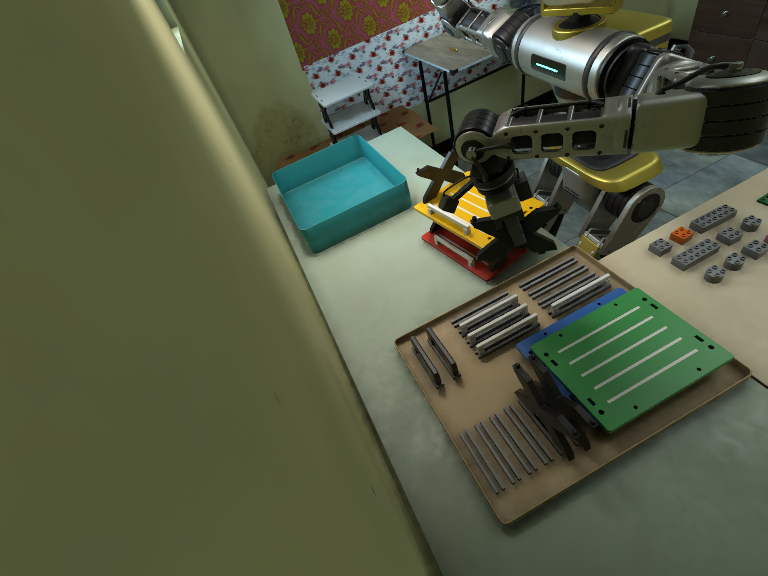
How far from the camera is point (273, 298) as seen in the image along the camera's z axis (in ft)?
1.465

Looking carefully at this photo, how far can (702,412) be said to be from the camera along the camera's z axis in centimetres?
67.2

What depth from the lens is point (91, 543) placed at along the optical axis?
0.076 meters

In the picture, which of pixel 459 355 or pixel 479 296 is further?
pixel 479 296

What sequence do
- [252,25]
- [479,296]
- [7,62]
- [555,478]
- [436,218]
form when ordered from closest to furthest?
[7,62]
[555,478]
[479,296]
[436,218]
[252,25]

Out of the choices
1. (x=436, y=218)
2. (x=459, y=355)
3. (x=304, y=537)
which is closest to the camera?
(x=304, y=537)

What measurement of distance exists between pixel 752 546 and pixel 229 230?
0.787 m

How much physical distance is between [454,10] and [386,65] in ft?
4.643

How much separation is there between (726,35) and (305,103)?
257.5cm

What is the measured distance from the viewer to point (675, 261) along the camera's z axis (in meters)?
0.872

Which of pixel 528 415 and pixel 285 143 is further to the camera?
pixel 285 143

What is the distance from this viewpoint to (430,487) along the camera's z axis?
27.61 inches

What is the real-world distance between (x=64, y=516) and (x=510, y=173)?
62.9cm

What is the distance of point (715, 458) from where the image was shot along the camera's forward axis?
2.049 ft

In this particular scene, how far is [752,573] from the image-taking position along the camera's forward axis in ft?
1.737

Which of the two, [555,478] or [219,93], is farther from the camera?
[219,93]

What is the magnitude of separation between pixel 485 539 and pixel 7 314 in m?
0.712

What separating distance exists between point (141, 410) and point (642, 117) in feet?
1.853

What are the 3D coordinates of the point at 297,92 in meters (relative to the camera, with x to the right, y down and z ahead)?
(-0.510, -1.153, 2.360)

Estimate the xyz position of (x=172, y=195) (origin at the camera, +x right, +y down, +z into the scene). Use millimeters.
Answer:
(-134, -59, 253)

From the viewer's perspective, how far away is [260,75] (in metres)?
2.232

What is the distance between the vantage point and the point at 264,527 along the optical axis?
148 mm

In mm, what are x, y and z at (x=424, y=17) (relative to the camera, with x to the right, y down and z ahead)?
(242, -1618, 2394)
